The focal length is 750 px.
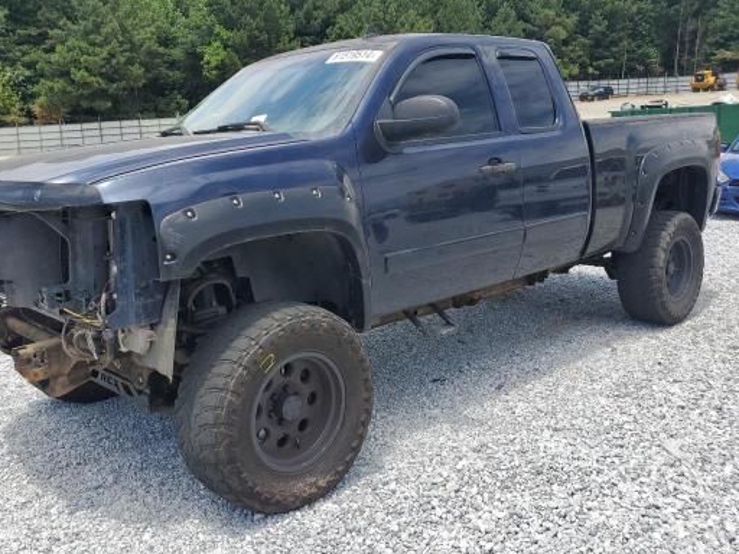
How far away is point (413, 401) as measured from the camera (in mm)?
4414

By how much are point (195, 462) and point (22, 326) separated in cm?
119

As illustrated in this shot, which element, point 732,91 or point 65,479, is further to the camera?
point 732,91

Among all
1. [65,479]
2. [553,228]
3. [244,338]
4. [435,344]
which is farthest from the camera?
[435,344]

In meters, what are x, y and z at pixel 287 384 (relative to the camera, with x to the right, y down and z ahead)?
(-0.35, 0.46, 3.22)

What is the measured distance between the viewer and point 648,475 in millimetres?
3435

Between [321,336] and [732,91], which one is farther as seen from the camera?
[732,91]

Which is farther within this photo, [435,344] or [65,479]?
[435,344]

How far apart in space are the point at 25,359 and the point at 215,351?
2.91 ft

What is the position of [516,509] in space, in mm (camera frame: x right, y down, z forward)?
(607, 966, 3159)

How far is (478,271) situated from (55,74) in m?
55.0

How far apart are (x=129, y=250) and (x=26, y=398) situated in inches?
90.0

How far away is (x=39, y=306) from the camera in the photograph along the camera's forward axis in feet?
10.3

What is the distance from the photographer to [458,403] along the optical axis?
437 centimetres

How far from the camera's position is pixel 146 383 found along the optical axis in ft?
10.6

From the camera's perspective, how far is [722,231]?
9981mm

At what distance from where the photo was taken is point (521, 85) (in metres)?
4.61

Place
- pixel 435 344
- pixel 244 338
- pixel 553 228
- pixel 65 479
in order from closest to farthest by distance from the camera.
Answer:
pixel 244 338
pixel 65 479
pixel 553 228
pixel 435 344

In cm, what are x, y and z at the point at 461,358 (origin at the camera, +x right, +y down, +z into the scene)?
(62, 55, 516)

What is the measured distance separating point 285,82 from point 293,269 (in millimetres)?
1153

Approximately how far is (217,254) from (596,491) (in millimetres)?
1912

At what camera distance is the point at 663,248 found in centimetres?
542

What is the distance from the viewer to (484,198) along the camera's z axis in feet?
13.4
